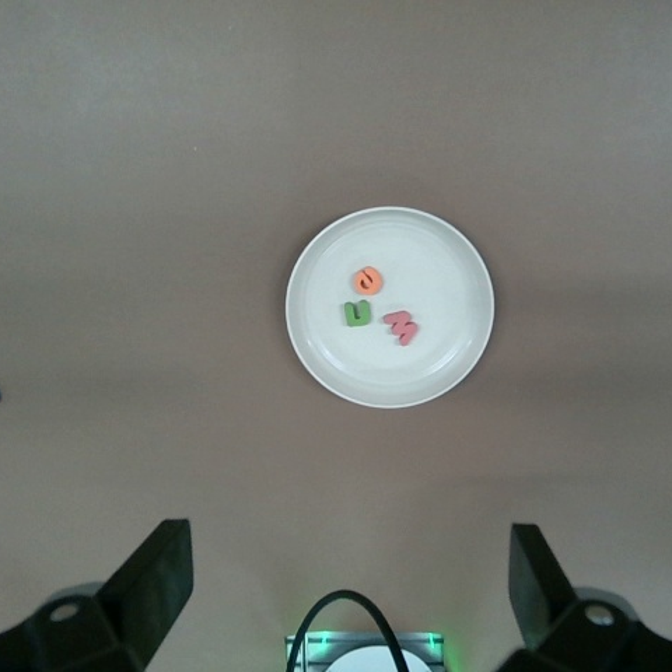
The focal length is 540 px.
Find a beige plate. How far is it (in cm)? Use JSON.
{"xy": [437, 268], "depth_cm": 52.4}
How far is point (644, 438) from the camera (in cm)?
59.2
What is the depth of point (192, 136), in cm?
48.8
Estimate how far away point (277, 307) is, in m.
0.54
